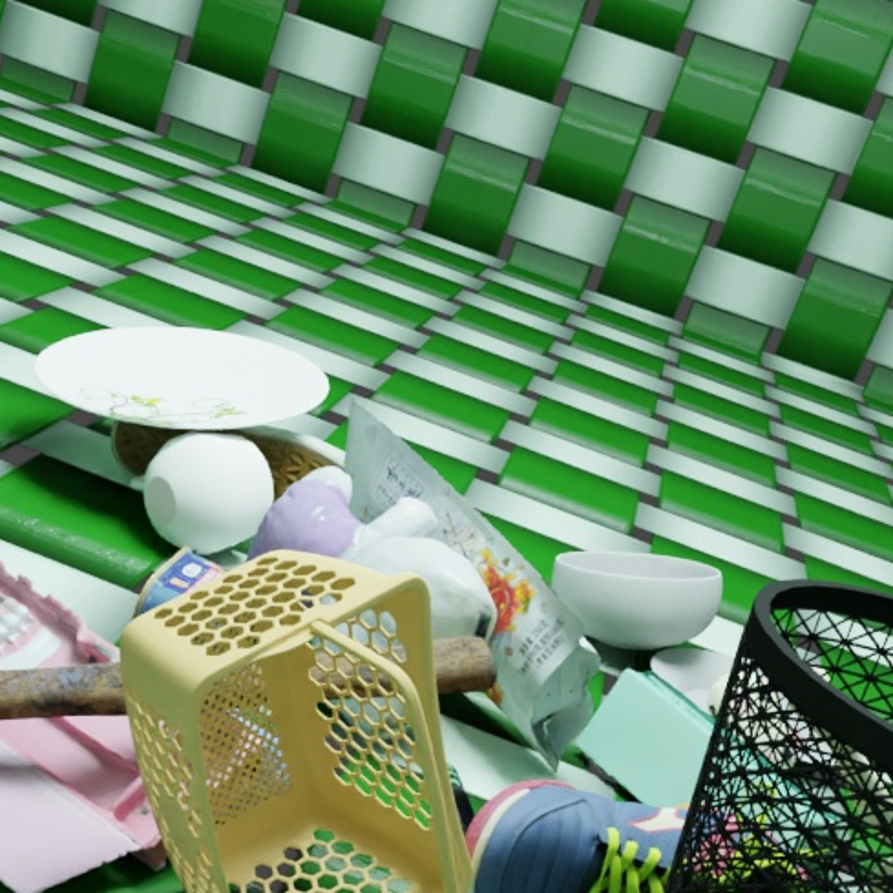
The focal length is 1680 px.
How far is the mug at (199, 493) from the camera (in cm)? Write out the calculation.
Opposite edges: (140, 491), (274, 491)
Physical size ≈ 9.9 cm
Size in the image = 274 - 140 = 134 px
Distance = focal length * physical size / size in the image = 1680 * 9.9 / 134 = 124.1 cm
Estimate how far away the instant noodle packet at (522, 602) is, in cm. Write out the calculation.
Opposite edges: (348, 414), (583, 727)
Physical size ≈ 26.6 cm
Size in the image = sqrt((583 - 348)^2 + (727 - 414)^2) = 391 px
Distance = focal length * physical size / size in the image = 1680 * 26.6 / 391 = 114.3 cm
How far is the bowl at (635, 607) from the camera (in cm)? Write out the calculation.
Opposite edges: (550, 585), (720, 607)
Physical size ≈ 13.7 cm
Size in the image = sqrt((720 - 550)^2 + (607 - 585)^2) = 171 px
Distance = focal length * physical size / size in the image = 1680 * 13.7 / 171 = 134.6 cm
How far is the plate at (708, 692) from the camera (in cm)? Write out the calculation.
Opposite edges: (653, 655), (829, 754)
Physical size ≈ 15.4 cm
Size in the image = sqrt((829 - 653)^2 + (754 - 655)^2) = 202 px
Distance = focal length * physical size / size in the image = 1680 * 15.4 / 202 = 128.1 cm
